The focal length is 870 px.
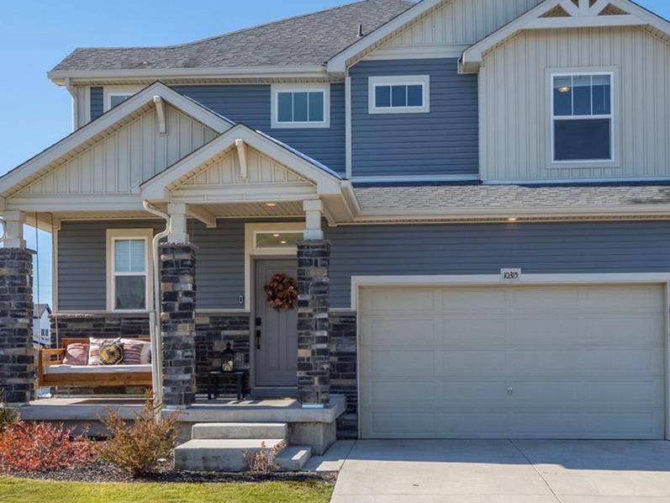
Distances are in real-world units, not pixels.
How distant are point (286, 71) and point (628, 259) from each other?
20.6 ft

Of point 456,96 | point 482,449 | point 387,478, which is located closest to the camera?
point 387,478

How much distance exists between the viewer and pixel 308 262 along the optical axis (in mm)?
11587

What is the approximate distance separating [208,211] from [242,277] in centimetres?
138

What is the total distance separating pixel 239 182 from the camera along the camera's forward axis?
11428mm

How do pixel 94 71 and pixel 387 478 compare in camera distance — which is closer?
pixel 387 478

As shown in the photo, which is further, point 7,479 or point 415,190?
point 415,190

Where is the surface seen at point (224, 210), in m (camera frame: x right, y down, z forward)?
(-1.61, -0.60, 12.80)

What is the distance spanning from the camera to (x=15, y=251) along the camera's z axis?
41.0 feet

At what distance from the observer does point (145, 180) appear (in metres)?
12.4

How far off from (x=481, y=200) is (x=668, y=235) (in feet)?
8.98

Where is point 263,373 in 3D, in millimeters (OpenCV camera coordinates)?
(-1133, 1923, 13900)

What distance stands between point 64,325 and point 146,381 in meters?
2.43

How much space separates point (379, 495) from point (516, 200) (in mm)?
5474

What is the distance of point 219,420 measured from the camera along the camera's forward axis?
441 inches

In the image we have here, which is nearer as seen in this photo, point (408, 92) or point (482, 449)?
point (482, 449)

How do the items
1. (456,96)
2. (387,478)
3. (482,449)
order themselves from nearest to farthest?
(387,478) < (482,449) < (456,96)

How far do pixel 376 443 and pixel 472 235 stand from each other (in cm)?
331

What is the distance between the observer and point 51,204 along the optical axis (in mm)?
12415

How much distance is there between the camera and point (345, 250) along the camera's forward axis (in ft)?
42.8

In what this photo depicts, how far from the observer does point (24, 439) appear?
1079 centimetres

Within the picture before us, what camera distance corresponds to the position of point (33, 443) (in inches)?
419

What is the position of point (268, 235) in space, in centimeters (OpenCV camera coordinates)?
(-104, -25, 1374)
